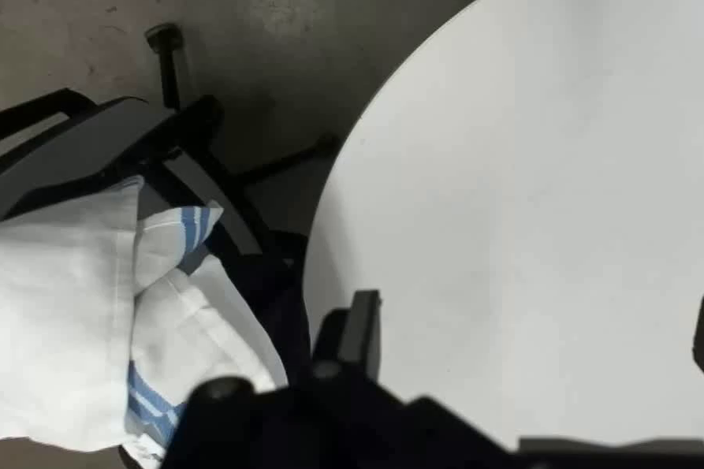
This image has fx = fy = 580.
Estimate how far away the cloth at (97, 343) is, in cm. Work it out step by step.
Real size ≈ 18.1 cm
Opposite edges: (55, 205), (129, 443)
Size in pixels = √((129 - 55)² + (443 - 205)²) = 249 px
Depth = focal length × real size / size in pixels = 580 × 18.1 / 249 = 42.2 cm
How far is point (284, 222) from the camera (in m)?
1.56
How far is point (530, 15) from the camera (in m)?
0.61
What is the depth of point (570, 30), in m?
0.62
